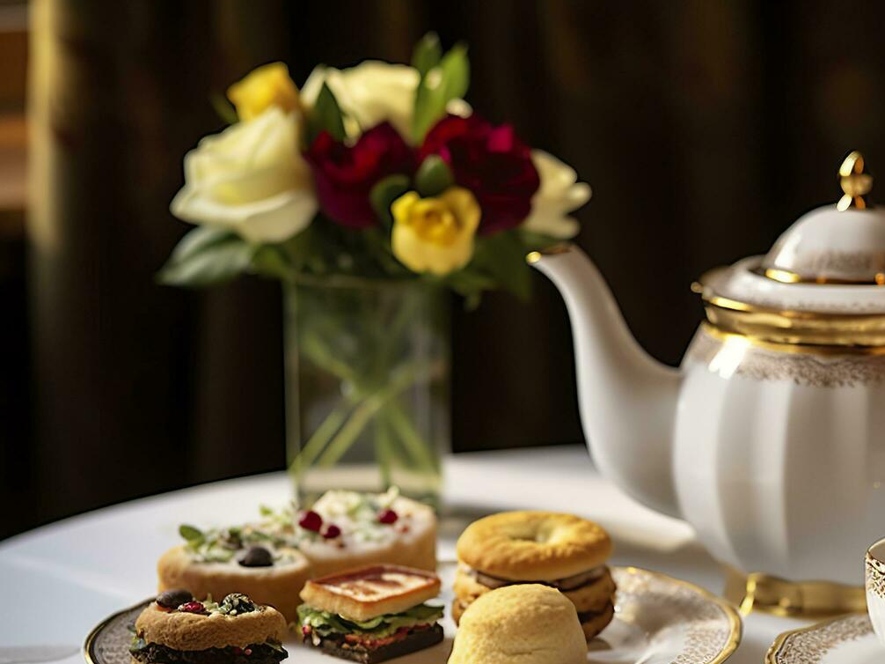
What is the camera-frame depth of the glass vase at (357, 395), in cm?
130.8
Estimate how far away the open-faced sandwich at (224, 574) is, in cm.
112.5
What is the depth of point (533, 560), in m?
1.11
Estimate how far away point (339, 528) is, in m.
1.17
